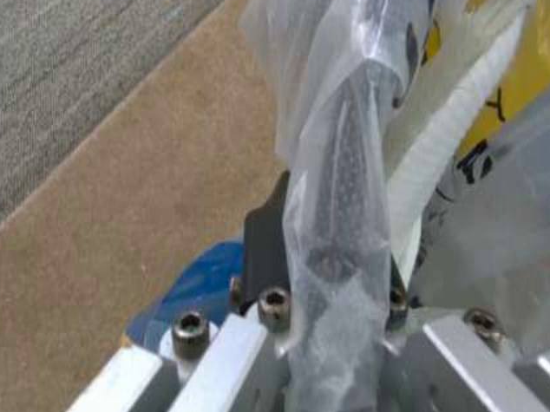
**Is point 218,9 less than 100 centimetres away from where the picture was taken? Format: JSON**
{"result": true}

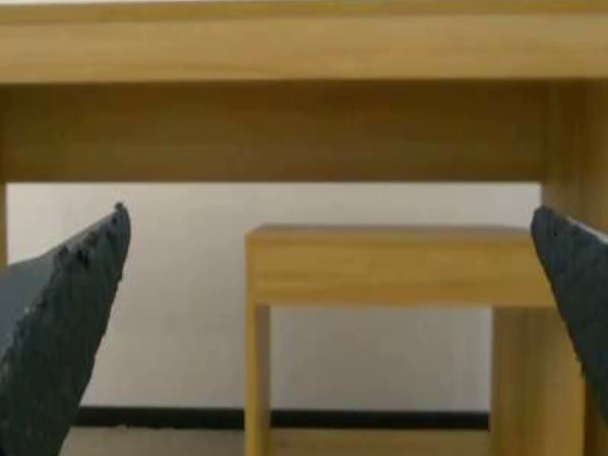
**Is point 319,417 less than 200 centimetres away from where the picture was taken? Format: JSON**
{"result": true}

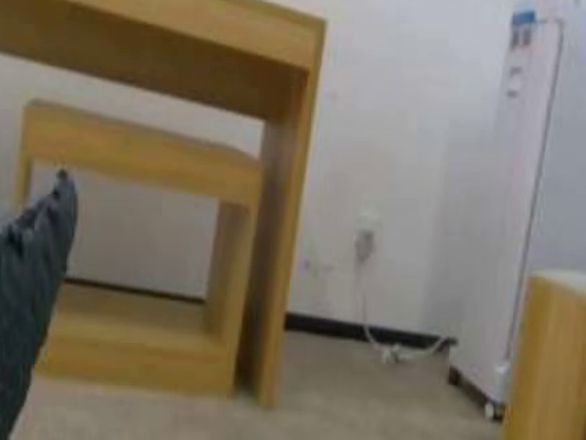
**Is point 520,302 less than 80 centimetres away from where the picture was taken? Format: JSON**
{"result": false}

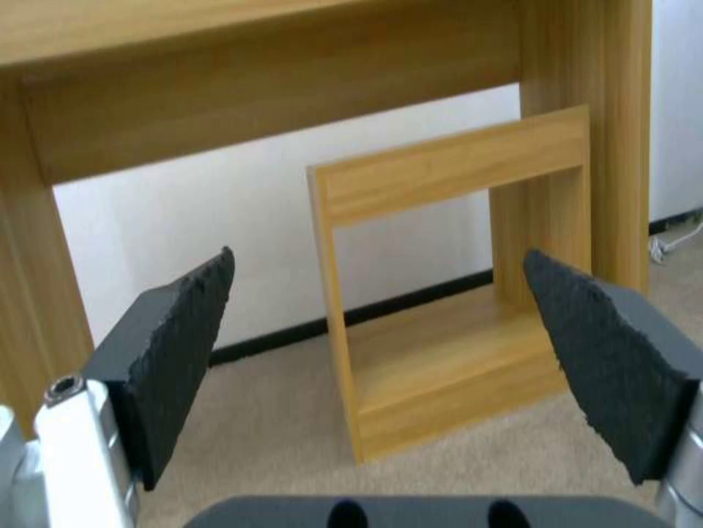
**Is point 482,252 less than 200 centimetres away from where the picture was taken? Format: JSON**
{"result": true}

